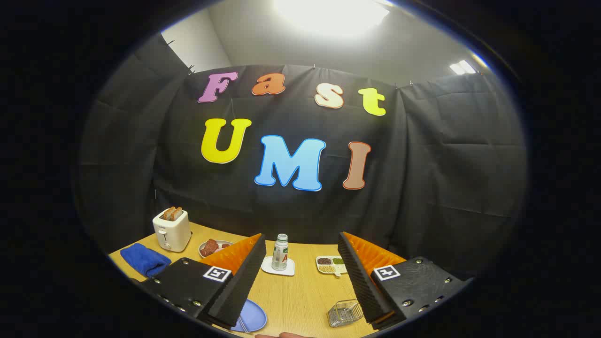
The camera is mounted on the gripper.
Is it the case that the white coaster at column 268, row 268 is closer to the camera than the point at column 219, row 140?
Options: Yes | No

Yes

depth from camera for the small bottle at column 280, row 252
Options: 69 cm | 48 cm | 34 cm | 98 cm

48 cm

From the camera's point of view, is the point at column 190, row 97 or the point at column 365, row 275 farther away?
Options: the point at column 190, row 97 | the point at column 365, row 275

the point at column 190, row 97

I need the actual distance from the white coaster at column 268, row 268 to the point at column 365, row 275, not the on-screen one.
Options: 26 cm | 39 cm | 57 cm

57 cm

